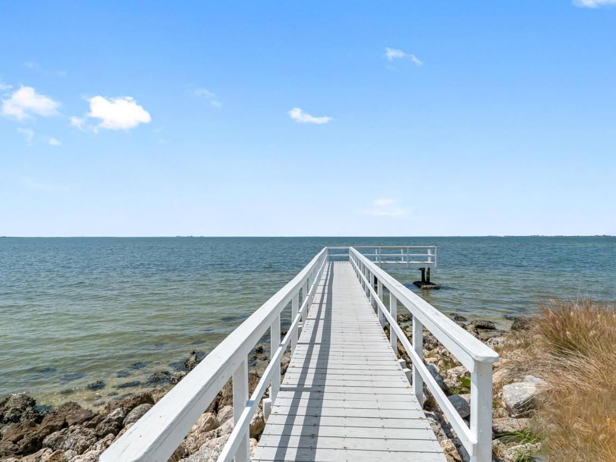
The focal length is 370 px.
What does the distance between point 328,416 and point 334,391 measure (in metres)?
0.67

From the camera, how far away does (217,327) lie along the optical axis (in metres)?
13.7

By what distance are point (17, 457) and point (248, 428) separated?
19.7 ft

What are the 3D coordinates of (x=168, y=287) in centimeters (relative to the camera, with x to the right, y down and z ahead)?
(-880, 362, 2353)

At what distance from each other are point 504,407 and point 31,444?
298 inches

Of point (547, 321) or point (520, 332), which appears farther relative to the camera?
point (520, 332)

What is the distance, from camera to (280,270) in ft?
108

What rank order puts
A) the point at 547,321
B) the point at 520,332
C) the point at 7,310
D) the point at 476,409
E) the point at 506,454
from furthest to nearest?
the point at 7,310 → the point at 520,332 → the point at 547,321 → the point at 506,454 → the point at 476,409

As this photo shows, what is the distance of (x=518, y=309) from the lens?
16.1m

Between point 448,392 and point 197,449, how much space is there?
4.13 metres

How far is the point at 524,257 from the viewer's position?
50014 mm

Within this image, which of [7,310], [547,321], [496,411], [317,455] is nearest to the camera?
[317,455]

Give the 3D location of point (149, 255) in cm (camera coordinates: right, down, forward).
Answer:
(-2595, 415, 6112)

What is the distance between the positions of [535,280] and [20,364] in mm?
27845

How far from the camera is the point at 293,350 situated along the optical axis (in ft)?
19.2

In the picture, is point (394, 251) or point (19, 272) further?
point (394, 251)

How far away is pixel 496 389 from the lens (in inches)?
223

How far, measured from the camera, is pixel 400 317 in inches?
569

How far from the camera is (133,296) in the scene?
801 inches

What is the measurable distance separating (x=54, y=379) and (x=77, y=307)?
380 inches

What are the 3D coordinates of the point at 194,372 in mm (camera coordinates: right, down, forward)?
(-574, 718, 1884)

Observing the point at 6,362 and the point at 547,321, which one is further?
the point at 6,362

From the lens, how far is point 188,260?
156 ft
